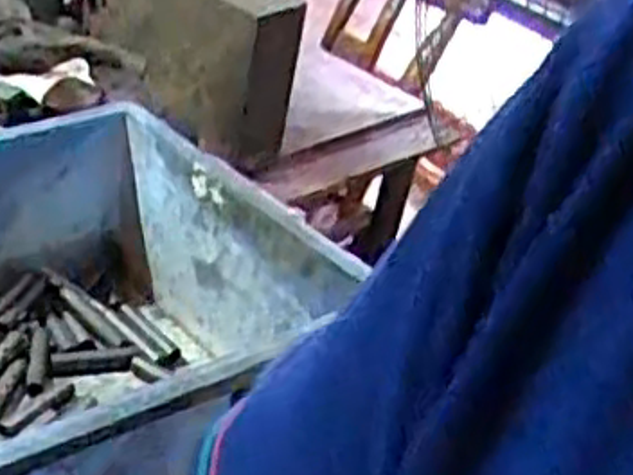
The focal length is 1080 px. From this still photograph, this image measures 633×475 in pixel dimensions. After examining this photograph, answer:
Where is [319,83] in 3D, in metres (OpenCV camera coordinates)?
(0.001, -0.208, 1.502)

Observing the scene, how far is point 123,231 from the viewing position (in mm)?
1002

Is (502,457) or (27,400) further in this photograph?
(27,400)

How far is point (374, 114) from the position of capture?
153.7 centimetres

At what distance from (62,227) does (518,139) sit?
76.4 centimetres

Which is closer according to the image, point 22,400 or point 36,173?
point 22,400

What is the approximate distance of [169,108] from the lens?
1.257 metres

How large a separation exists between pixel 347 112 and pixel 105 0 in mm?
368

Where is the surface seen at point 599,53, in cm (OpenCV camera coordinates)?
(5.9, -3.9, 24.6)

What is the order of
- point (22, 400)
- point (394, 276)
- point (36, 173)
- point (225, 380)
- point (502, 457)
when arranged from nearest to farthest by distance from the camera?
point (502, 457), point (394, 276), point (225, 380), point (22, 400), point (36, 173)

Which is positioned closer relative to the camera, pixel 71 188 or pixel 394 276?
pixel 394 276

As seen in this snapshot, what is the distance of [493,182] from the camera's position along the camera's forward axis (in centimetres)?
25.6

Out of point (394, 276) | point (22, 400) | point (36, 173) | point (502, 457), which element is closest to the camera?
point (502, 457)

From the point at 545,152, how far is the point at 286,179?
1101mm

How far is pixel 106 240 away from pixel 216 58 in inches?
13.70

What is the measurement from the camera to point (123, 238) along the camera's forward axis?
39.44 inches

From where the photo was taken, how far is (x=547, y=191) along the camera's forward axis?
0.795 feet

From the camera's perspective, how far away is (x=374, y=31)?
211.8 cm

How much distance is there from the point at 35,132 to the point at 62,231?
3.68 inches

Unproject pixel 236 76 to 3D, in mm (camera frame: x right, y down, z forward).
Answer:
(-96, -191, 1299)

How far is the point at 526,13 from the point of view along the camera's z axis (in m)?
2.299

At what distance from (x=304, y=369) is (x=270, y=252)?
1.830 feet

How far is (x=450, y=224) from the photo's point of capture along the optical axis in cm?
26.5
